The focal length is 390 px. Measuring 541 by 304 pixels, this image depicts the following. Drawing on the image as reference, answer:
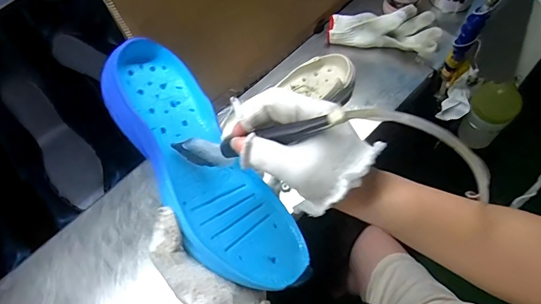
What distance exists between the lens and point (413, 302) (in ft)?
1.927

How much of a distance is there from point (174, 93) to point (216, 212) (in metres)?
0.129

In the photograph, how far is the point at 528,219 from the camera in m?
0.312

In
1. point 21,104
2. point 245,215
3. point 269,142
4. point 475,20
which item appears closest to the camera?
point 269,142

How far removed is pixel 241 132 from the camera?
30.5 centimetres

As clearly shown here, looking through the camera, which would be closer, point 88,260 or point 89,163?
point 88,260

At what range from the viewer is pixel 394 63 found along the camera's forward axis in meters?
0.702

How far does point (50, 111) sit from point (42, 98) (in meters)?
0.024

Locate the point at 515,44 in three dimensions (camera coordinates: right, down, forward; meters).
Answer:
(0.571, -0.253, 0.908)

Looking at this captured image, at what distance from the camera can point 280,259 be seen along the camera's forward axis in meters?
0.357

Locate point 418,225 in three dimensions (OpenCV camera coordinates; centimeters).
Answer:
(11.6, 5.7, 30.4)

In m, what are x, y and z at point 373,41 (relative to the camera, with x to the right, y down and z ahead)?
(0.182, -0.195, 0.688)

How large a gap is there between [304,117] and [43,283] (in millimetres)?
486

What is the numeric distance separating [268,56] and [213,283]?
1.454 feet

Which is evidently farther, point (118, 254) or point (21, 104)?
point (21, 104)

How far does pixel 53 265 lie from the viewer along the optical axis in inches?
22.16

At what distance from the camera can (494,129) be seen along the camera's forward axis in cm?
70.0

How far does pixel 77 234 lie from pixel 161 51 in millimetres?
344

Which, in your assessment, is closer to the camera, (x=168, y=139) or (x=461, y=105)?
(x=168, y=139)

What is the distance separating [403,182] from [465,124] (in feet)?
1.650

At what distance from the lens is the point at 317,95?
2.122 ft

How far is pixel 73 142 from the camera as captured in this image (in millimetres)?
658

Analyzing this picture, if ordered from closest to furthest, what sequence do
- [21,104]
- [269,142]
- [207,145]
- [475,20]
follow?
[269,142]
[207,145]
[475,20]
[21,104]
